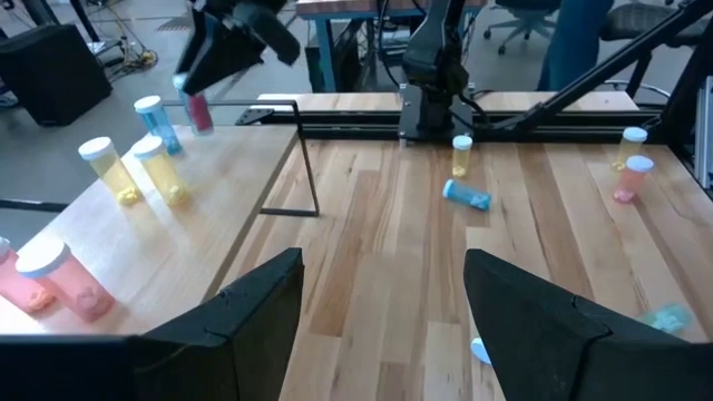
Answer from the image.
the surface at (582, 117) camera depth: 60.8 cm.
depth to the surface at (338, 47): 183.2 cm.
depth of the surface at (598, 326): 6.3 cm.
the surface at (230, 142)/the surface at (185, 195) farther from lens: The surface at (230, 142).
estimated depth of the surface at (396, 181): 56.5 cm.
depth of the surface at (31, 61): 250.4 cm.
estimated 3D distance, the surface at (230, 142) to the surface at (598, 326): 41.2 cm.
